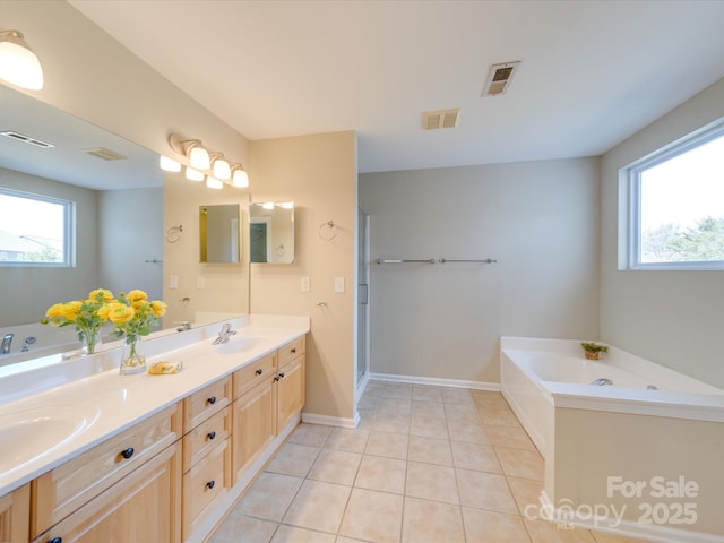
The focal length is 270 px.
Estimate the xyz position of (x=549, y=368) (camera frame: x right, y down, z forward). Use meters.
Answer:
(1.88, 0.97, 2.75)

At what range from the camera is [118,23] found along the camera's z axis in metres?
1.30

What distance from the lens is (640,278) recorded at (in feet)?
7.51

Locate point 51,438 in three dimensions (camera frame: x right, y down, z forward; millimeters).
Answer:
(-1010, 543, 891)

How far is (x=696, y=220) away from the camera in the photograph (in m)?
1.90

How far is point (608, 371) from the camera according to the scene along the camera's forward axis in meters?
2.45

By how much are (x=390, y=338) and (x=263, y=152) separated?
7.85ft

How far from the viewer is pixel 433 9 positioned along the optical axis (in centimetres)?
123

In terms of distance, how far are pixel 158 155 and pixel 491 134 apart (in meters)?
2.50

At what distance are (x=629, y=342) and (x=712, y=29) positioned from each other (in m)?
2.20

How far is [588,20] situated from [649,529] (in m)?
2.53

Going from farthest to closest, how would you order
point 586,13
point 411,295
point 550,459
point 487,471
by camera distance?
point 411,295, point 487,471, point 550,459, point 586,13

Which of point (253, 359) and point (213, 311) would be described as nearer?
point (253, 359)

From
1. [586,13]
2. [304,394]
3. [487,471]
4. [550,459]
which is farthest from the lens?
[304,394]

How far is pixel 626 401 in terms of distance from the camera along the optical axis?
143 cm

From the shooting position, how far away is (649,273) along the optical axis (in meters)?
2.20

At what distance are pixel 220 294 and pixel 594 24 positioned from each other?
275 centimetres

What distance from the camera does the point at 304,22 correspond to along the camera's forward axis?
4.25ft

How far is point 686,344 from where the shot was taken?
6.23 feet

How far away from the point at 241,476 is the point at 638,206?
147 inches

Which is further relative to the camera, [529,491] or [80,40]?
[529,491]

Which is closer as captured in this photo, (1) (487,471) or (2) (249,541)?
(2) (249,541)

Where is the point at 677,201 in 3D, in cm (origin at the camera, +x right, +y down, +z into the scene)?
(238, -53, 207)
